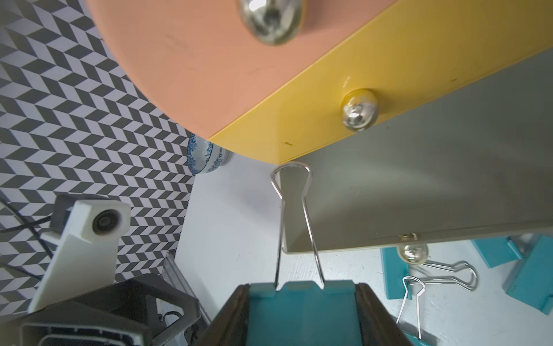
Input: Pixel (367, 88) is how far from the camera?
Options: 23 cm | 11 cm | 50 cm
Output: 11 cm
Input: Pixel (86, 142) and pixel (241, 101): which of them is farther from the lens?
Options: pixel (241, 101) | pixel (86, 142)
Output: pixel (86, 142)
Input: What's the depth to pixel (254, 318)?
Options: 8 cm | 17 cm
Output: 8 cm
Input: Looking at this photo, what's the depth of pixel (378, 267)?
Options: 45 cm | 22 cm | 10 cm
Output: 22 cm
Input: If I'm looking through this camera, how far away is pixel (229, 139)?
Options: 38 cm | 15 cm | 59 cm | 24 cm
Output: 15 cm
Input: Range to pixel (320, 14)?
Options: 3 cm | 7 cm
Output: 7 cm
